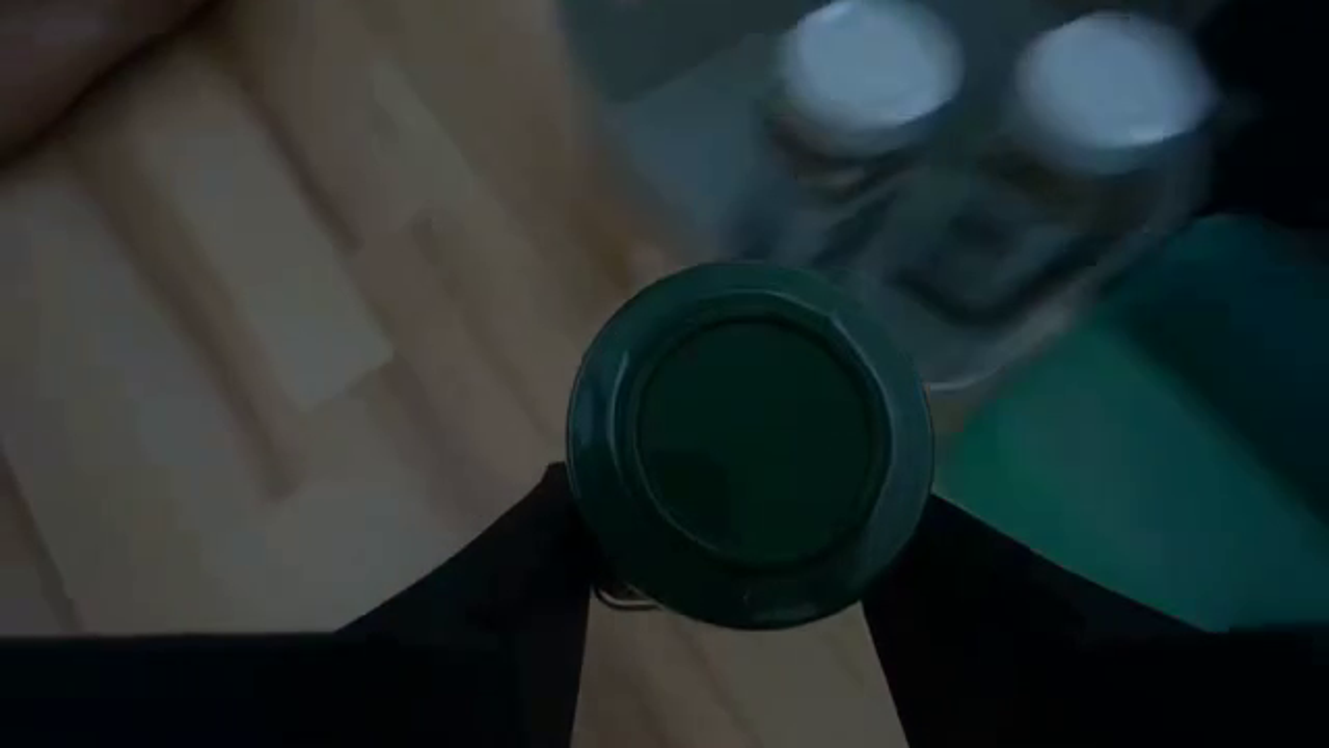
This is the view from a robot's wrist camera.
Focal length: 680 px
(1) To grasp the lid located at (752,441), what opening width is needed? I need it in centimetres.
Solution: I'd say 4.4 centimetres.
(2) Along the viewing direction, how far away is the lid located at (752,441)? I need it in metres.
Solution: That's 0.078 metres.
